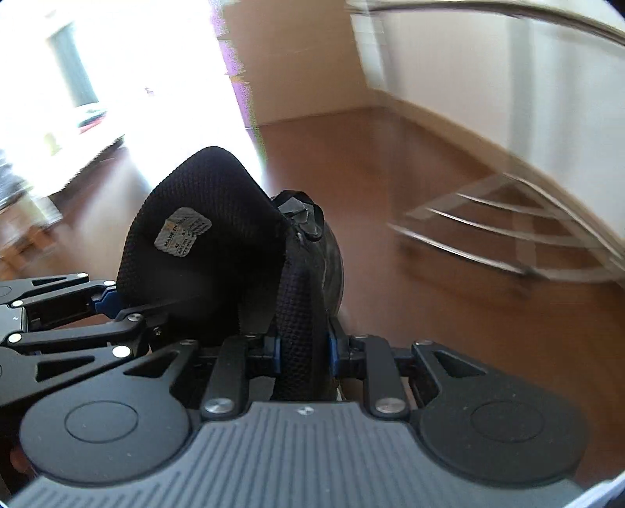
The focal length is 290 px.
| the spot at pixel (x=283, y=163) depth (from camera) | 36.7 inches. |
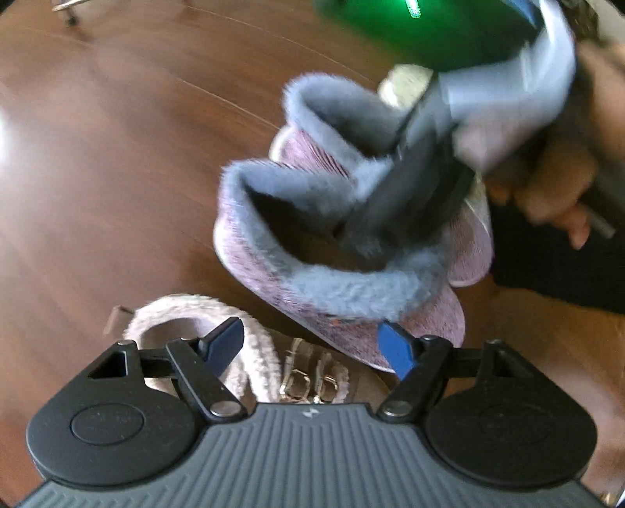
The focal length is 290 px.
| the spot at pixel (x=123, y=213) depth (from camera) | 9.0 inches. |
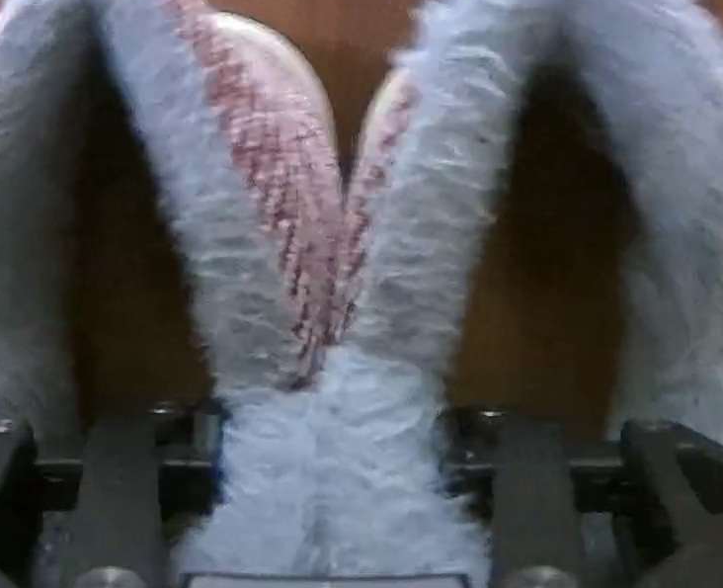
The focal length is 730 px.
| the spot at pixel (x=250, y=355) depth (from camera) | 3.5 inches. |
